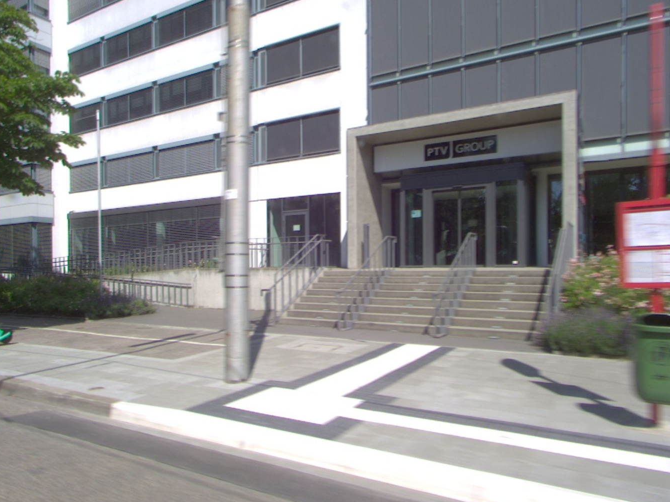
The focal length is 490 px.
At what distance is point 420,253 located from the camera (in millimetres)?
15489

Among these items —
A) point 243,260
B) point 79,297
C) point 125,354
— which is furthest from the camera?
point 79,297

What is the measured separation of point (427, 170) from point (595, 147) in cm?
490

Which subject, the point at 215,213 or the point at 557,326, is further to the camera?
the point at 215,213

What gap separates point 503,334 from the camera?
9416mm

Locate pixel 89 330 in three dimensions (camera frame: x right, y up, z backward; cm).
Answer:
(-580, -181, -1131)

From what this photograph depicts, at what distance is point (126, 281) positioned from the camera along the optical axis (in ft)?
60.8

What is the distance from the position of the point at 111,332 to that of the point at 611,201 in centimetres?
1779

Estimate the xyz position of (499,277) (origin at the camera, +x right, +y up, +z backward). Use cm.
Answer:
(371, -59, -1124)

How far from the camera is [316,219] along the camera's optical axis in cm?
2423

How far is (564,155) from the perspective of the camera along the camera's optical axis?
41.2ft

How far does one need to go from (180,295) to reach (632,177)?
15735 mm

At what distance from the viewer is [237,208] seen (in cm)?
616

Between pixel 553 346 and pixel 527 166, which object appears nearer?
pixel 553 346

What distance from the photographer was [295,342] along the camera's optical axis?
9256 mm

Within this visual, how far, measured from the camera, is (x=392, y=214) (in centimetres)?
1878

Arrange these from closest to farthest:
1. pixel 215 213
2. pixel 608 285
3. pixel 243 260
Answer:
pixel 243 260, pixel 608 285, pixel 215 213

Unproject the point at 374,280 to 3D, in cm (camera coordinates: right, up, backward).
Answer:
(100, -75, -1271)

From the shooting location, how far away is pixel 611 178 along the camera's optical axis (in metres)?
17.1

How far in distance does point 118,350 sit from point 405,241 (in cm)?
960

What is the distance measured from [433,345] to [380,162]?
350 inches

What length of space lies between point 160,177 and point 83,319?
1195cm

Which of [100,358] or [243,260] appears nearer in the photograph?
[243,260]
